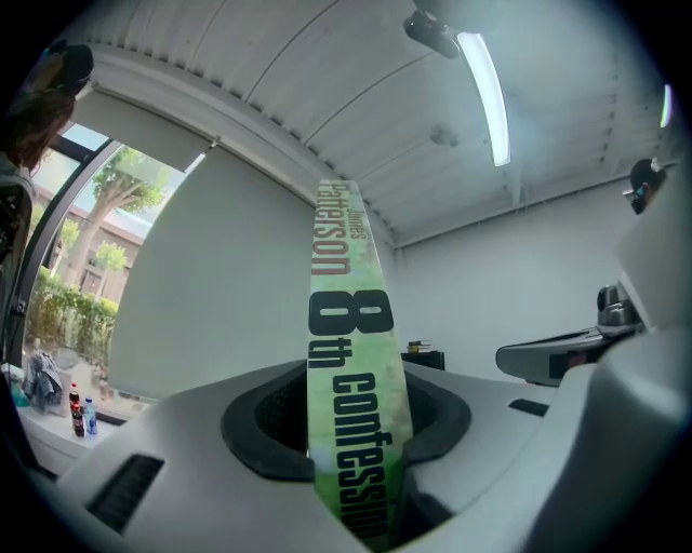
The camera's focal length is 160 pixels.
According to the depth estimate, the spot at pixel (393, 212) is 2.24 m from the camera.
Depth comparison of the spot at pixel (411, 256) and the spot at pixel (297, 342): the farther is the spot at pixel (411, 256).
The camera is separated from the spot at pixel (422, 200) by 1.98 m.
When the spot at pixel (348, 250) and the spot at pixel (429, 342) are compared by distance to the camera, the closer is the spot at pixel (348, 250).
